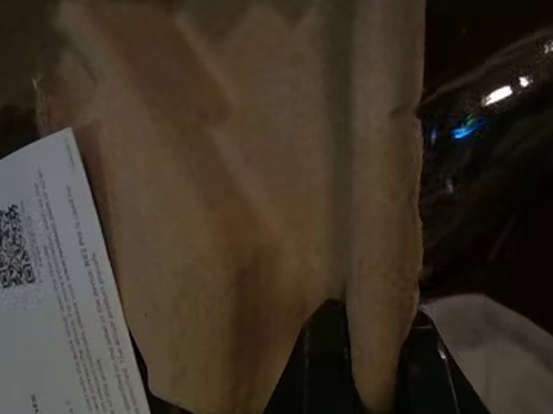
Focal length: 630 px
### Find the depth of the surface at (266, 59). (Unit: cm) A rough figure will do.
12 cm

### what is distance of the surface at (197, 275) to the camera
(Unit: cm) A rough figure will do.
11 cm

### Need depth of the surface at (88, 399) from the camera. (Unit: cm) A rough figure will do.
12 cm

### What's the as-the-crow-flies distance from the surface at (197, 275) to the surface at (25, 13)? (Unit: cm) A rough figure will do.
7 cm

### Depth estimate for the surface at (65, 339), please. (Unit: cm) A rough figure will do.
13 cm

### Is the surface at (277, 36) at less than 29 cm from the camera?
yes

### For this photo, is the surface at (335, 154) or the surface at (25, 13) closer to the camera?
the surface at (335, 154)

